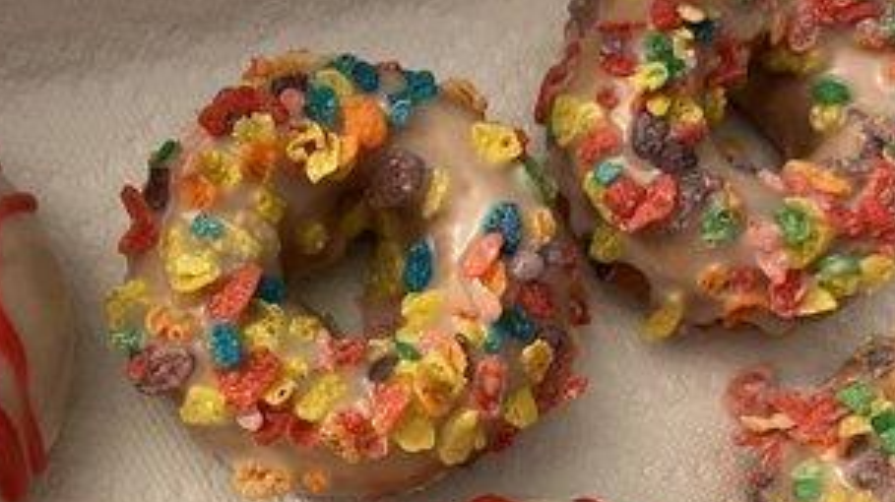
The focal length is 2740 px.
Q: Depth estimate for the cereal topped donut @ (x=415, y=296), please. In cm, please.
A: Depth: 51.6 cm.
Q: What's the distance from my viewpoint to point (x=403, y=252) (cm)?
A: 53.1 cm, roughly.
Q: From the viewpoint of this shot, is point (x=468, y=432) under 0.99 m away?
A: yes
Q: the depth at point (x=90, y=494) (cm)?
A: 53.4 cm.
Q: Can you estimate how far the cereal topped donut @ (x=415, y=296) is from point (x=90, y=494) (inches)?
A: 3.0 in or so.
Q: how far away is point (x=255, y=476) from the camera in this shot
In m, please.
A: The depth is 0.515 m.
